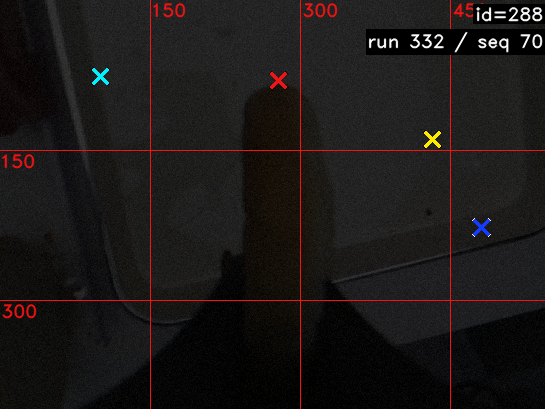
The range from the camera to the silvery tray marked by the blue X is 305 mm.
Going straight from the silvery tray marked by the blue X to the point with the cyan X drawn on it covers 228 mm.
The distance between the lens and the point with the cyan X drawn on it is 259 mm.
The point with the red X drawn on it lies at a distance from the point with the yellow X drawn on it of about 96 mm.
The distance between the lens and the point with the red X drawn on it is 273 mm.
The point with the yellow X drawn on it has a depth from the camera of 296 mm.
